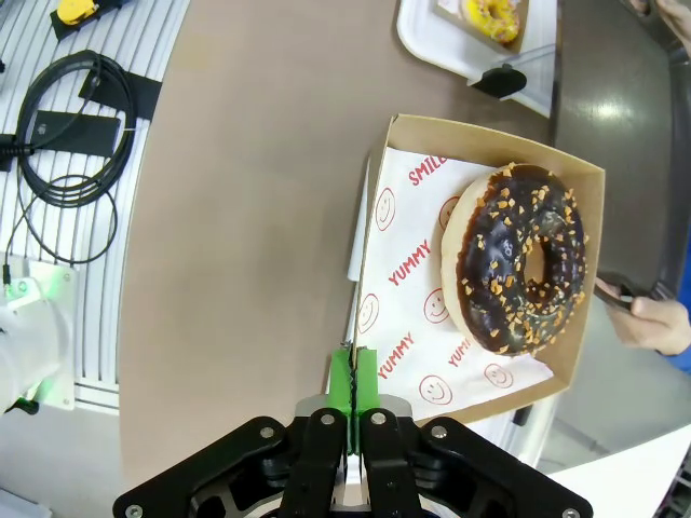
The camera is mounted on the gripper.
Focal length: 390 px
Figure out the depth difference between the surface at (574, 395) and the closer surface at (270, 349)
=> I'd say 142.8 centimetres.
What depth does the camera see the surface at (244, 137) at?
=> About 41.0 centimetres from the camera.
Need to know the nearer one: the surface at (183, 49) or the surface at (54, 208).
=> I'd say the surface at (183, 49).
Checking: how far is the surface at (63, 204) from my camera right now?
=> The surface at (63, 204) sits about 46.9 centimetres away.
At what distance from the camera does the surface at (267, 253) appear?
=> 43.6 centimetres, roughly.
